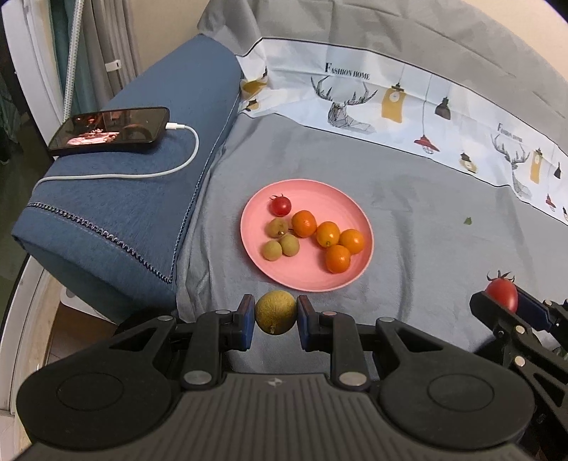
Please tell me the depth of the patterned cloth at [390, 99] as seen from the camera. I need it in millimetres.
617
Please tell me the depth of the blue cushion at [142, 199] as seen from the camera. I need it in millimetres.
253
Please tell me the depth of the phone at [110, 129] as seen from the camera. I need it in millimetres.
255
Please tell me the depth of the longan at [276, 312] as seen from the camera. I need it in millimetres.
128
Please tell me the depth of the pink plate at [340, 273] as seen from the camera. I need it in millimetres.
367
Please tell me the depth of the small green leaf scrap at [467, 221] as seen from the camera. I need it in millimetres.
464
